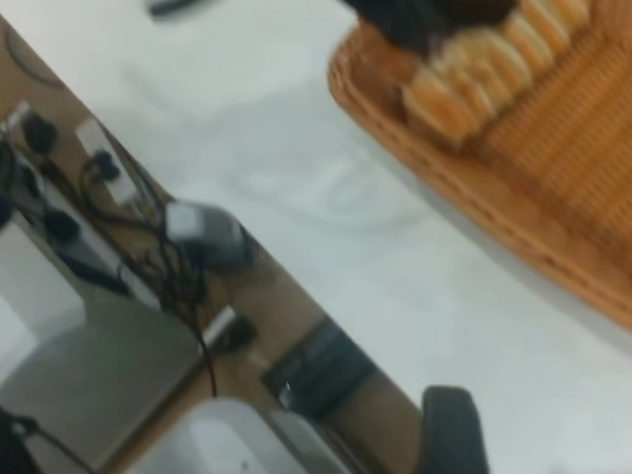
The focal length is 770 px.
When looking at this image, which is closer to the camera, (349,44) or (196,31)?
(349,44)

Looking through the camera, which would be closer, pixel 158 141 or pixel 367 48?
pixel 367 48

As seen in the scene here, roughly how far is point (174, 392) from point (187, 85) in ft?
3.32

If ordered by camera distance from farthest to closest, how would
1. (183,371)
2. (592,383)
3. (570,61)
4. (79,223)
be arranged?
(79,223) → (183,371) → (570,61) → (592,383)

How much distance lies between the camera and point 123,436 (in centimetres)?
148.7

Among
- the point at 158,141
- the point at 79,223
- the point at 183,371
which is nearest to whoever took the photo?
the point at 158,141

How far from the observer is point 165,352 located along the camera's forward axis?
1.41 meters

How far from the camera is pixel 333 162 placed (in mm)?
569

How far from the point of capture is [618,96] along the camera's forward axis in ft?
1.65

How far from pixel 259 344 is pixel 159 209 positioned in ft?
1.31

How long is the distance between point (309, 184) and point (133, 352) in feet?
2.74

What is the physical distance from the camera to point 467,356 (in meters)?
0.49

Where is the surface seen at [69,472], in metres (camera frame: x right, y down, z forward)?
(-0.443, 0.424, 1.405)

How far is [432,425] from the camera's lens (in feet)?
0.36

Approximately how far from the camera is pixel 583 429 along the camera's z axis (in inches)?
18.12

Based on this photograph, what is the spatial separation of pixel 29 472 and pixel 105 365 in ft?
2.58

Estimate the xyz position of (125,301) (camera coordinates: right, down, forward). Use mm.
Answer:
(-327, 110, 1333)

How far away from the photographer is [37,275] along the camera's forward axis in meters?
1.16

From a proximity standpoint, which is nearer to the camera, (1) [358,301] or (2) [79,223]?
(1) [358,301]

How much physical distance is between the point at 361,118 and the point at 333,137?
108mm

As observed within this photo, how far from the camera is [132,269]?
5.453 ft

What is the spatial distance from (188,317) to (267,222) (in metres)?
1.06

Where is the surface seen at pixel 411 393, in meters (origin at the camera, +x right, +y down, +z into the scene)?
(0.062, 0.102, 0.501)
